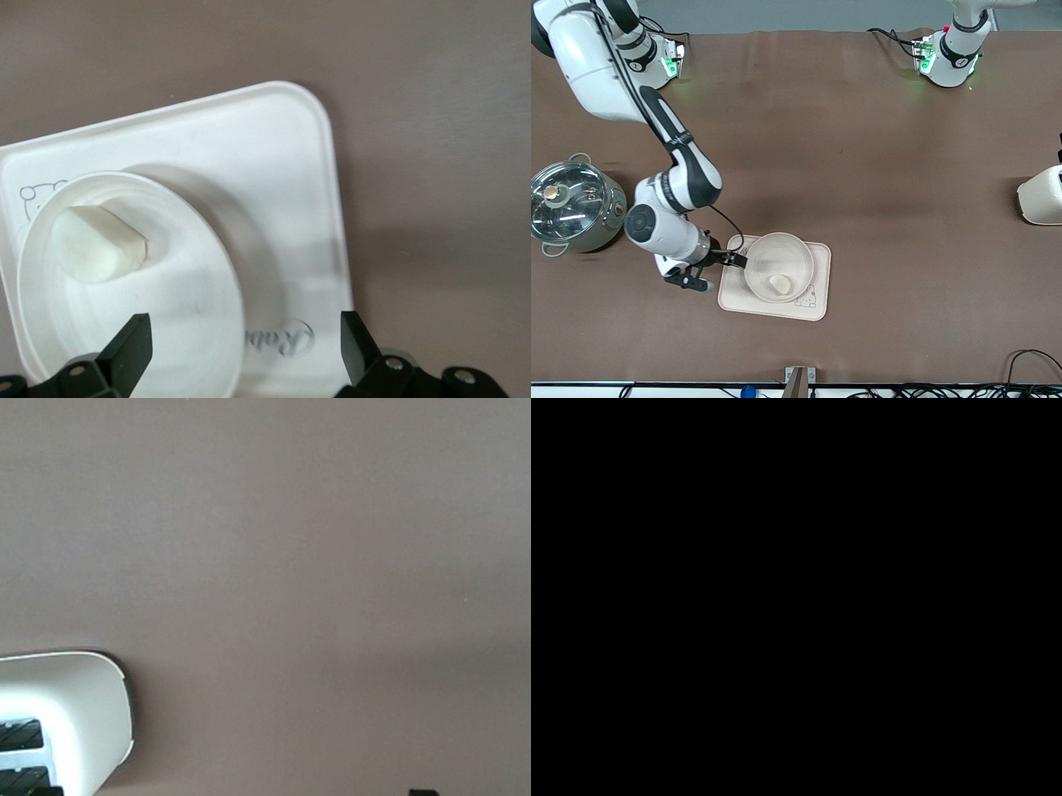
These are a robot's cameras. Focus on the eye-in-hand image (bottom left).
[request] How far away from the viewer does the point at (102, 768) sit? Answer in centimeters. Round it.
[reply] Approximately 54 cm.
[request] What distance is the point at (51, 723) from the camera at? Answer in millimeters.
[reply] 484 mm from the camera.
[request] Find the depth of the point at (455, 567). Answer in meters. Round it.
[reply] It's 0.62 m away.
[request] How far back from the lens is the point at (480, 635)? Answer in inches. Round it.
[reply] Roughly 24 in.
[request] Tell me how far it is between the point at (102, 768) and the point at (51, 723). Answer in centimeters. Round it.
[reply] roughly 8 cm
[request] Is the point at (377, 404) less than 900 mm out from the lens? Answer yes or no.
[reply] Yes.
